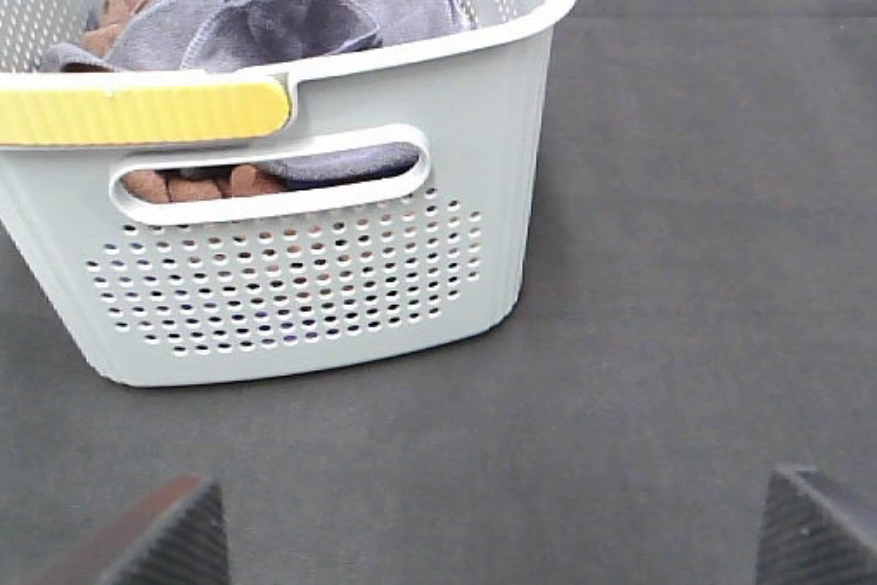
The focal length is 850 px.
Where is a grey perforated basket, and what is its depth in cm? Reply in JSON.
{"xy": [312, 276], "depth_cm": 38.2}
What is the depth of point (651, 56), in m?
0.66
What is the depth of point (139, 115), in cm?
29.3
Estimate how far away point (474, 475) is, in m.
0.41
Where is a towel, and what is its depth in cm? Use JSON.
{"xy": [270, 16], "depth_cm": 47.9}
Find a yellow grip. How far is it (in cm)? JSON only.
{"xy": [106, 109], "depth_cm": 29.0}
